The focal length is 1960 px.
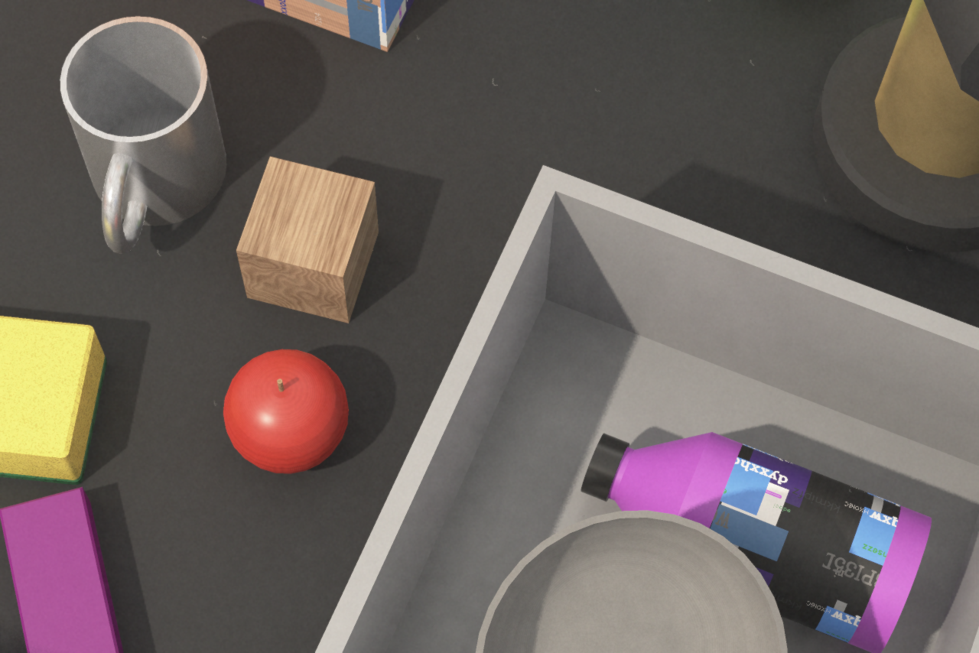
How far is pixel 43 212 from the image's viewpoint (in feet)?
3.366

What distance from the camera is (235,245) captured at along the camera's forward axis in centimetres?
102.0

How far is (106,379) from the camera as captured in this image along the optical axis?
98.8 centimetres

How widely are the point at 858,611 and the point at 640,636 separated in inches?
4.50

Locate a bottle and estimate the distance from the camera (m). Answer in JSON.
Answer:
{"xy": [782, 524], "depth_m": 0.886}

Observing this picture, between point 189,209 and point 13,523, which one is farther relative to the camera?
point 189,209

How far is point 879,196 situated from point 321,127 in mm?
296

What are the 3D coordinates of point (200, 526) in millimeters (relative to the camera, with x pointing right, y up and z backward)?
(-141, -98, -957)

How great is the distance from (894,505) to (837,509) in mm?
33

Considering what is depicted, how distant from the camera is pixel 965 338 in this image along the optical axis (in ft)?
2.861

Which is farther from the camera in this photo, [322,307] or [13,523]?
[322,307]

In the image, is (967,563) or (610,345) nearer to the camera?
(967,563)

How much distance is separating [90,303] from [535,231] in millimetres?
255

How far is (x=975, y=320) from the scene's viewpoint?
1.008 metres

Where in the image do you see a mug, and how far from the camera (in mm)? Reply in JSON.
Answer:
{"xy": [141, 99], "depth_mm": 1037}

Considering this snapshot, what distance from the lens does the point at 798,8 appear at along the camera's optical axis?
1085mm

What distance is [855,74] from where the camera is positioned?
1.027 metres

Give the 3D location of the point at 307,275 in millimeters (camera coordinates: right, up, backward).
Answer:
(-90, 25, -962)

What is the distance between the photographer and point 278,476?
0.968 m
